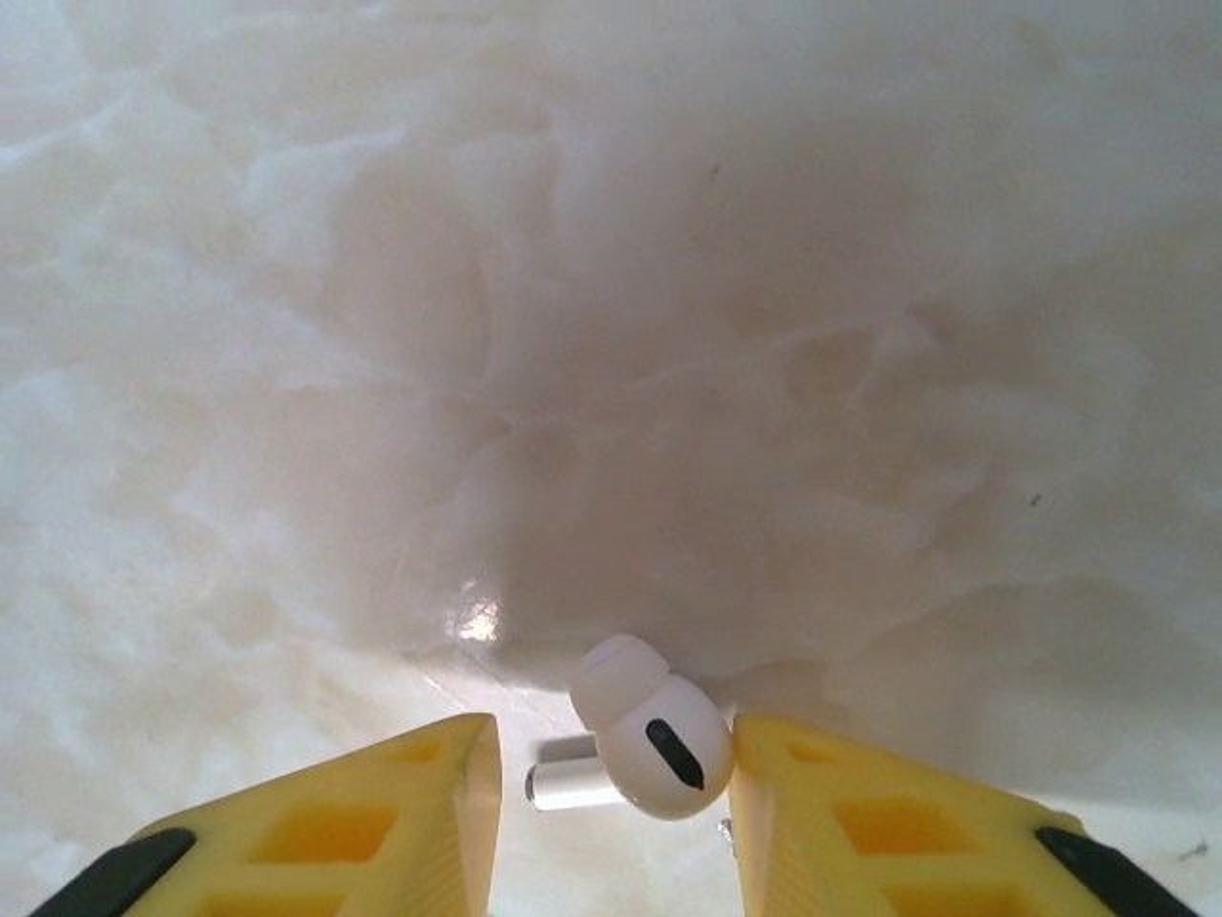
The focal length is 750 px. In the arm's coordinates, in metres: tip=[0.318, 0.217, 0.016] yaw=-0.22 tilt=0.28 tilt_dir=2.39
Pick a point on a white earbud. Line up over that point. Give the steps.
White earbud: at (650, 749)
Spot straight below the gripper: (616, 750)
Error right in the image ≈ 0.005 m
Error up in the image ≈ 0.005 m
Image right, in the arm's axes = (cos(yaw), sin(yaw)) = (cos(-0.22), sin(-0.22)) = (0.976, -0.218)
Image up, in the arm's axes = (-sin(yaw), cos(yaw)) = (0.218, 0.976)
Move = error right · image right + error up · image up = 0.005 · (0.976, -0.218) + 0.005 · (0.218, 0.976) = (0.006, 0.004) m
Goal = tip + move = (0.318, 0.217) + (0.006, 0.004) = (0.324, 0.221) m
Length of the move = √(0.006² + 0.004²) = 0.007 m
Already lined up (within 0.02 m)? 0.007 < 0.02, so yes
